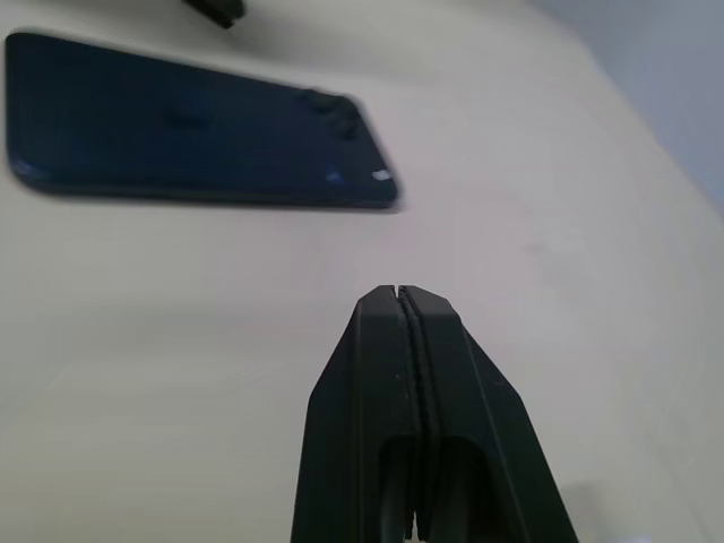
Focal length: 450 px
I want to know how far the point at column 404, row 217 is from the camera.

21.1 centimeters

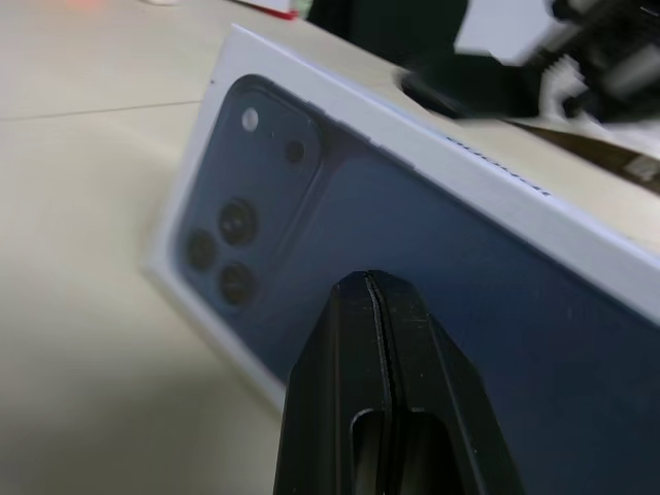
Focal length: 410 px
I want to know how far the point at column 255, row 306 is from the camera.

11.8 centimeters

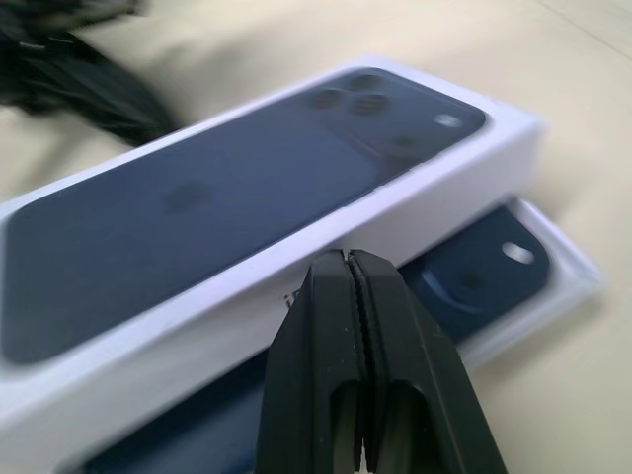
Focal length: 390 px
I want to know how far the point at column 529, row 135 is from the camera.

11.6 centimeters

